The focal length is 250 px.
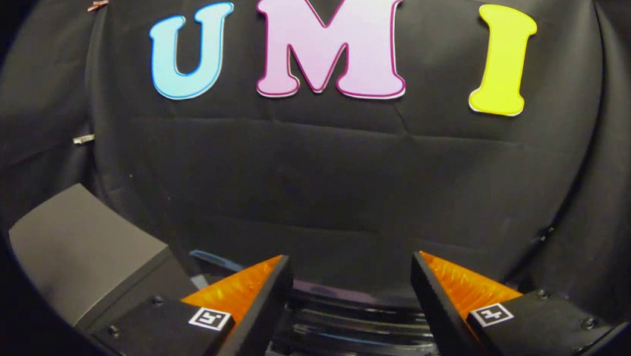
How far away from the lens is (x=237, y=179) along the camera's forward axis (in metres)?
0.703

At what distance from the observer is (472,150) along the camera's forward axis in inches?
19.31

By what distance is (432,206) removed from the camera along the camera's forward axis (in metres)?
0.582

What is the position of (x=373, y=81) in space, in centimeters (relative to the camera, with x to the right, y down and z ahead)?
(12.0, -23.4, 48.1)

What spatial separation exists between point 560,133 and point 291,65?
0.720 meters

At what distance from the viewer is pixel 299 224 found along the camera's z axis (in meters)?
0.719

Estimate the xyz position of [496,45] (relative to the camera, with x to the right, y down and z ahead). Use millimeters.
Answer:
(387, -329, 361)

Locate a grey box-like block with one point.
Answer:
(80,245)

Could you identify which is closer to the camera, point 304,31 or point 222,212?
point 304,31

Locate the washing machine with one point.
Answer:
(354, 340)

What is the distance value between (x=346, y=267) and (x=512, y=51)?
843 mm

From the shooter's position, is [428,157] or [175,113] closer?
[428,157]

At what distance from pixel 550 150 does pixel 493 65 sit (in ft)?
1.009

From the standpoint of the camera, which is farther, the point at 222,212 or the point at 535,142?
the point at 222,212

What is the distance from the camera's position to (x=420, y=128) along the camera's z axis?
501 millimetres

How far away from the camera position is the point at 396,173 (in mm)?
567

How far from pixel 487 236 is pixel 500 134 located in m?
0.353

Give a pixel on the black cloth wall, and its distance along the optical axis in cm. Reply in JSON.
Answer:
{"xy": [346, 176], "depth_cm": 60.5}

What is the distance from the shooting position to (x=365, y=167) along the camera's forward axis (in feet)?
1.905

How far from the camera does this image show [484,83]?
0.413 meters
